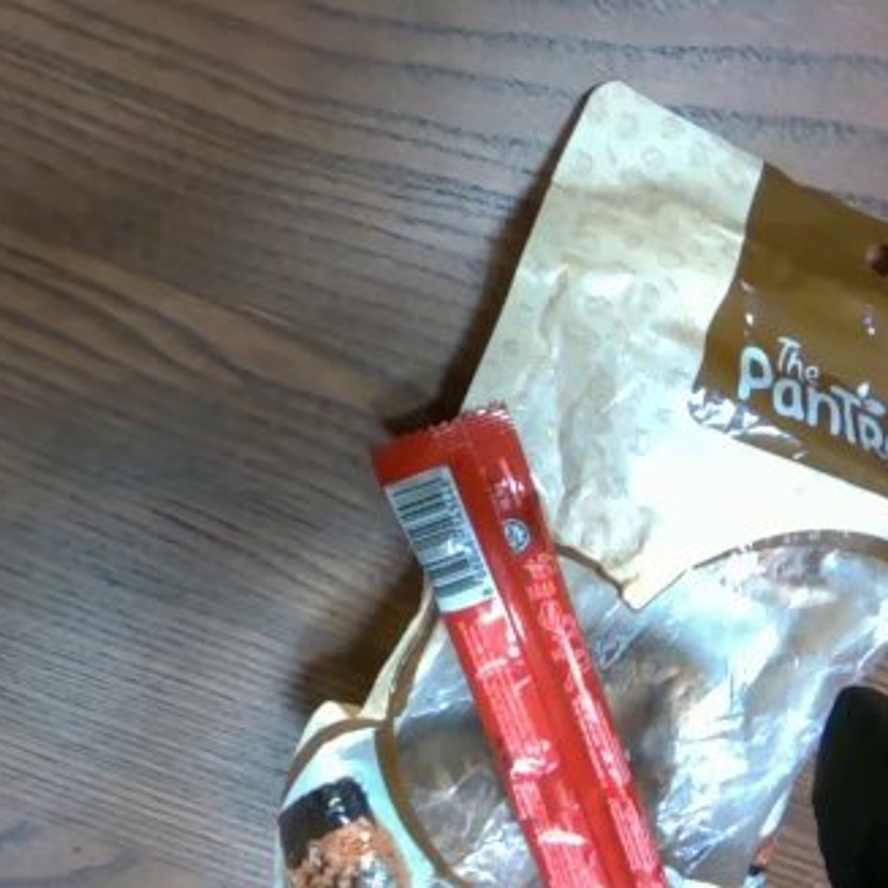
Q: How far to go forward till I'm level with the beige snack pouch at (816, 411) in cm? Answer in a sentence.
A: Along where the gripper points, the separation between its tips and the beige snack pouch at (816, 411) is 10.5 cm.
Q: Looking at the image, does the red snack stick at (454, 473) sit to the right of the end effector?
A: yes
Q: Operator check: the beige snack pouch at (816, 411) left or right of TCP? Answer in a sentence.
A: With respect to the fingers, the beige snack pouch at (816, 411) is located on the right.
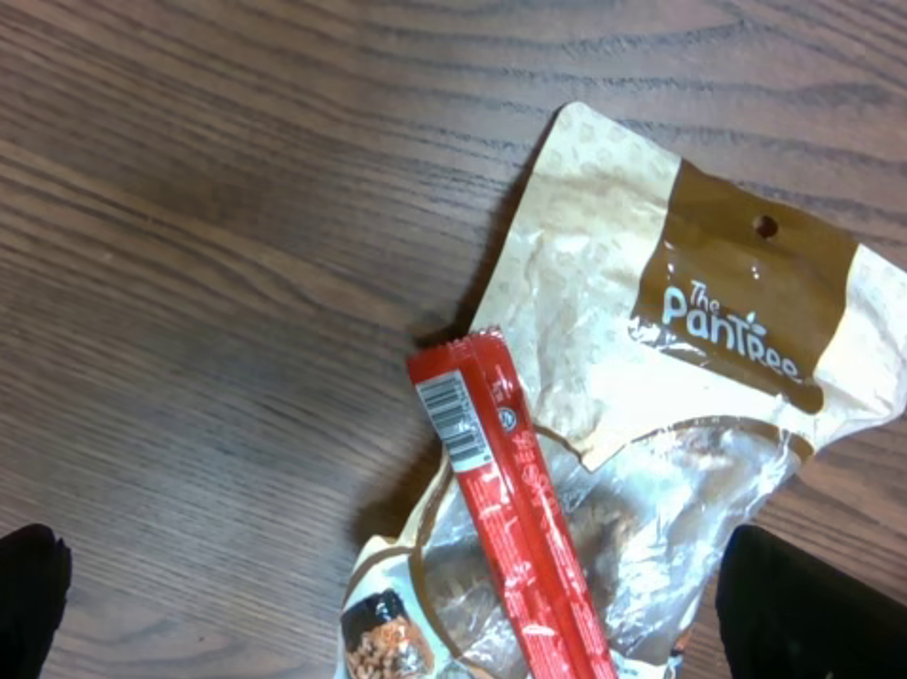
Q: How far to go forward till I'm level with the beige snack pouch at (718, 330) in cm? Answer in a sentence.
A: Along where the gripper points, the separation between its tips and the beige snack pouch at (718, 330) is 10.3 cm.
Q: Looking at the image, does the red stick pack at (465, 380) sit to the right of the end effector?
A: yes
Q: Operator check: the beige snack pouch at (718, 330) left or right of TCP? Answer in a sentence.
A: With respect to the fingers, the beige snack pouch at (718, 330) is located on the right.
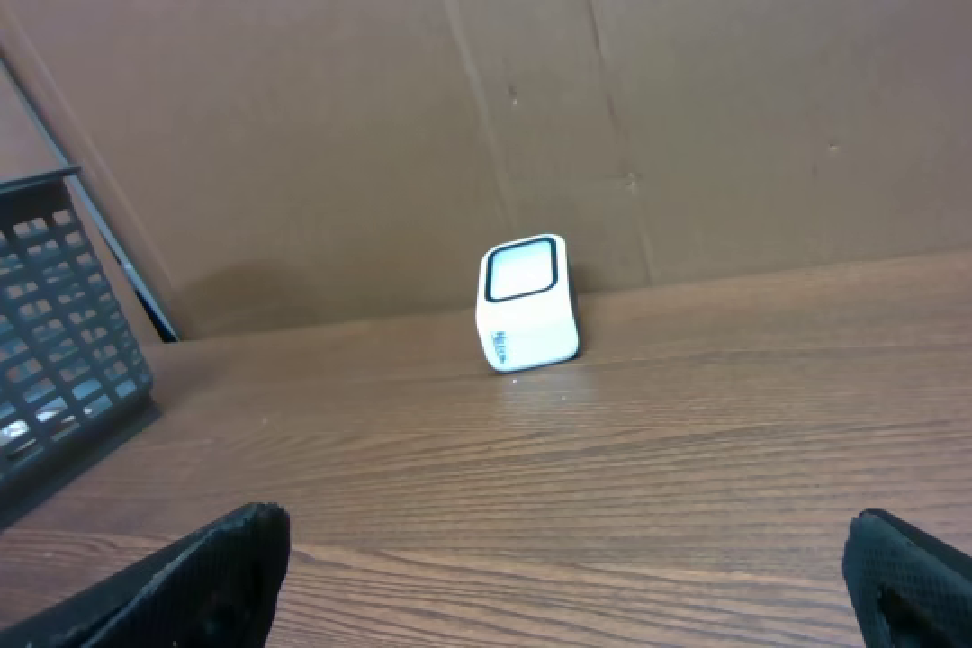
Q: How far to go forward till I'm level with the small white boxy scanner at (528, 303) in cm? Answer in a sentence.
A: Along where the gripper points, the separation between its tips and the small white boxy scanner at (528, 303) is 42.0 cm.
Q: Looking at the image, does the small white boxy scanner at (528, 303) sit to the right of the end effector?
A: no
